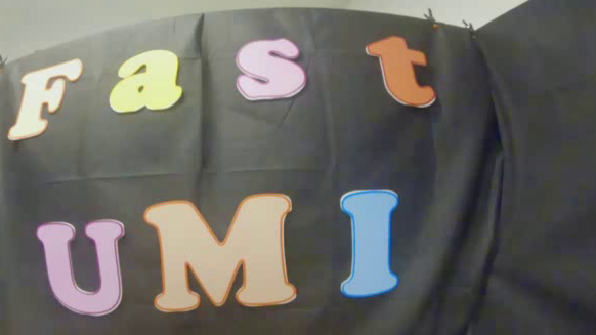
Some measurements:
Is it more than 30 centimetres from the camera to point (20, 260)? Yes
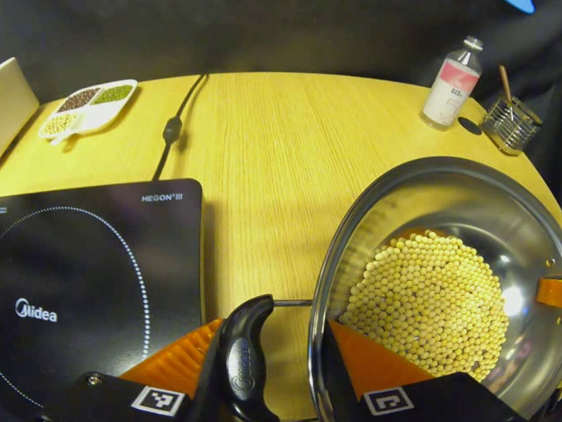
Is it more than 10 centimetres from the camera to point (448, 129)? Yes
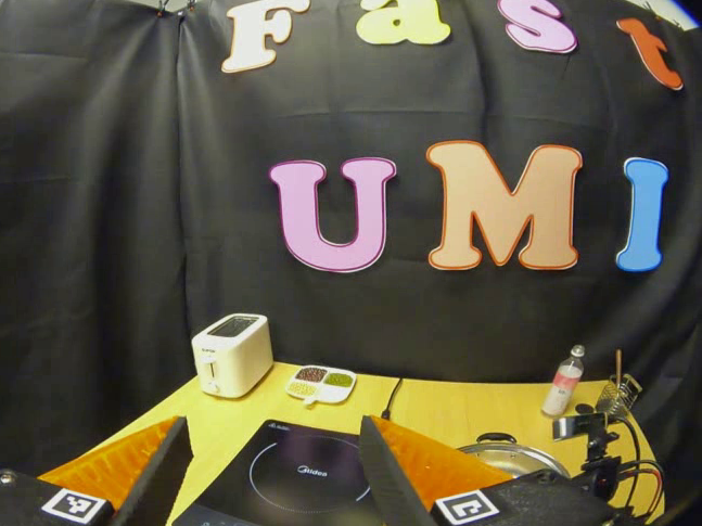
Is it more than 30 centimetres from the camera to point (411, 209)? Yes
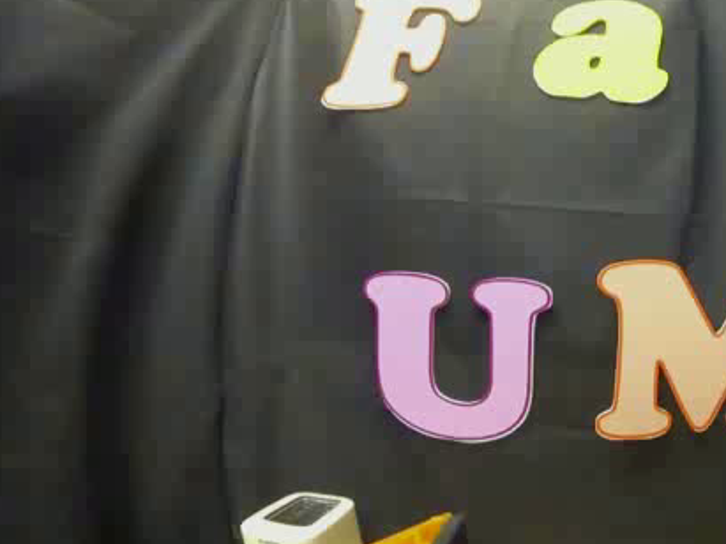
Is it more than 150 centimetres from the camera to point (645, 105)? No
